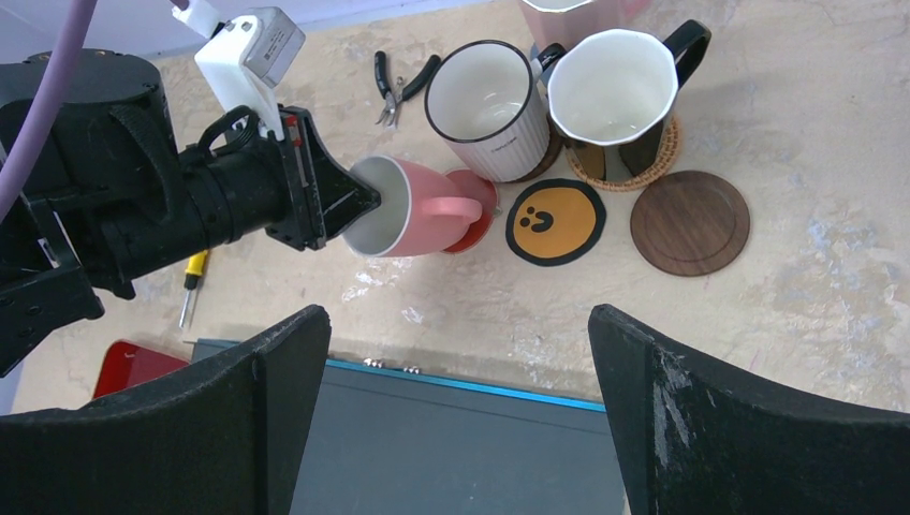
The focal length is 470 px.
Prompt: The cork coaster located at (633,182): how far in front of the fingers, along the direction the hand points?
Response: 22.5 cm

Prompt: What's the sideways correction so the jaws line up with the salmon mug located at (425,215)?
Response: left by 2.7 cm

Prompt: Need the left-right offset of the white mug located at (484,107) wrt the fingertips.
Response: right by 2.0 cm

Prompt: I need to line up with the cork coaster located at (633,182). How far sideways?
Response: right by 14.8 cm

